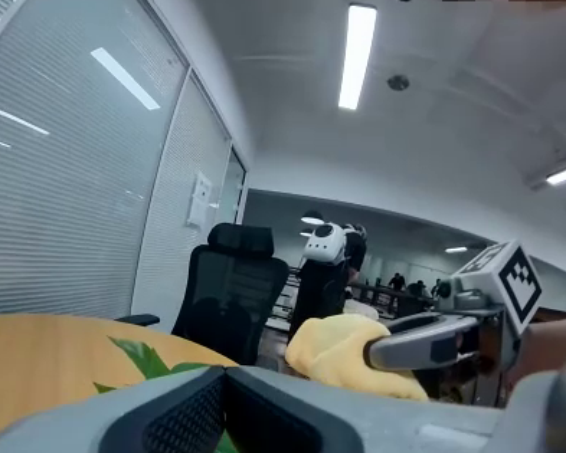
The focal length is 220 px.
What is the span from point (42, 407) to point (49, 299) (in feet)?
2.386

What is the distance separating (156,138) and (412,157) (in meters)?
3.558

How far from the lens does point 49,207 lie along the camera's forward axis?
22.27 inches

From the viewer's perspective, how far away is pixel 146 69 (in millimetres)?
1015

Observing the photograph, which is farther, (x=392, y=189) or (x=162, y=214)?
(x=392, y=189)

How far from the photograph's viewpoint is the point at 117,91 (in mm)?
843

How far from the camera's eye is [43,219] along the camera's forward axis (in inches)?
21.28

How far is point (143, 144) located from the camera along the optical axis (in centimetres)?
111.2

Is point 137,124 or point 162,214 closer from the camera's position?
point 137,124

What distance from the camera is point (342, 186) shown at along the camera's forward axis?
3.453 metres

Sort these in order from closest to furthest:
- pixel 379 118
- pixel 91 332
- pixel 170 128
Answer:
1. pixel 91 332
2. pixel 170 128
3. pixel 379 118

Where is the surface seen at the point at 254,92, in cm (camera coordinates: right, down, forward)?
(-31.8, -187.9, 287.4)

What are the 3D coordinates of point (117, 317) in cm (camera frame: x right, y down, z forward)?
(-98.9, 53.9, 98.8)

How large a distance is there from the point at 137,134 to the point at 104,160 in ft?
0.965

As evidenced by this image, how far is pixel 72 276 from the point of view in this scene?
0.687m

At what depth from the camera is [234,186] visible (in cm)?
317.2

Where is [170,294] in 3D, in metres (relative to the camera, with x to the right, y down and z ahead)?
(-0.940, 0.567, 1.609)

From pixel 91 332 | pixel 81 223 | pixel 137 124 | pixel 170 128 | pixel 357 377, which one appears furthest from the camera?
pixel 170 128

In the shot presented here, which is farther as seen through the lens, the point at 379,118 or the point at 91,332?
the point at 379,118

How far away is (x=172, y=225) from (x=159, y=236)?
18.0cm

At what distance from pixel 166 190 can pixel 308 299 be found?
1.626 metres

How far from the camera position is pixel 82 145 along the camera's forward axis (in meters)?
0.702

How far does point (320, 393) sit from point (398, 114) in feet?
12.285
